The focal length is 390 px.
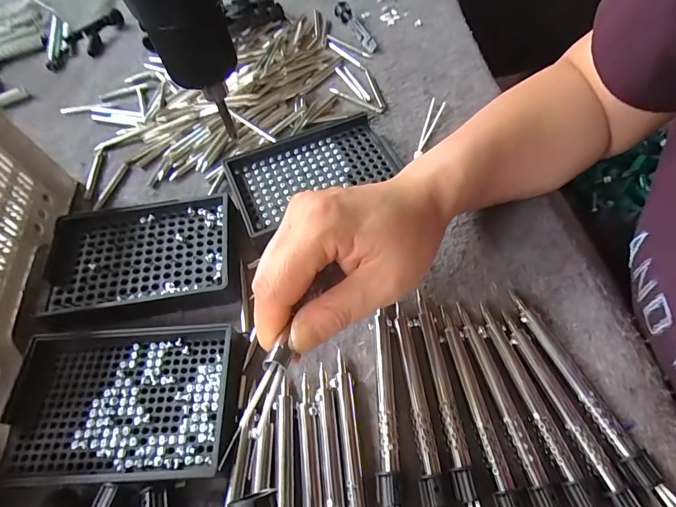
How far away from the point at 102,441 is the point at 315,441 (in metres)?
0.129

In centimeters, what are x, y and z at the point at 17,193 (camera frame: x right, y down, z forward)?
(-24.7, -4.6, 30.4)

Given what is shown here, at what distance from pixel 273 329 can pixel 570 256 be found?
0.770ft

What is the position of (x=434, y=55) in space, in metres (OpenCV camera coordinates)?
(0.108, -0.221, 0.440)

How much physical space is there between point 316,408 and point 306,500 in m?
0.049

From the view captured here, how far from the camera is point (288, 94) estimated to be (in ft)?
1.327

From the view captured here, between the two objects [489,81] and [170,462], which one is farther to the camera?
[489,81]

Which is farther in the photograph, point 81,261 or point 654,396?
point 81,261

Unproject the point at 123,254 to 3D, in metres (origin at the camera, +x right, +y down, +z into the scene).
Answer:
(-0.166, 0.001, 0.304)

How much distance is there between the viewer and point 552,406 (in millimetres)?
231

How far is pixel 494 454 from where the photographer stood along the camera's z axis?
0.216m

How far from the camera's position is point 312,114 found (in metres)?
0.383

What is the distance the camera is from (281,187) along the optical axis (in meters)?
0.330

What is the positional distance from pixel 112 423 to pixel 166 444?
3.9 cm

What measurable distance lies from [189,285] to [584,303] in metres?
0.284

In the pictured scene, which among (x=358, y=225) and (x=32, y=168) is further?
(x=32, y=168)

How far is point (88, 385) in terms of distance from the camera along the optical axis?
253 mm

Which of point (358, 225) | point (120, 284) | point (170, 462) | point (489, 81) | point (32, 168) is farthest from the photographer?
point (489, 81)

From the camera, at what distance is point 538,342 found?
0.840 ft

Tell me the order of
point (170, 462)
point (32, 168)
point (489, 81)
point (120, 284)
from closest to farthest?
1. point (170, 462)
2. point (120, 284)
3. point (32, 168)
4. point (489, 81)

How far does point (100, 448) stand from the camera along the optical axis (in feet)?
0.757

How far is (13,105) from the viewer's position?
0.429m

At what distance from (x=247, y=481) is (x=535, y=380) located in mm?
186
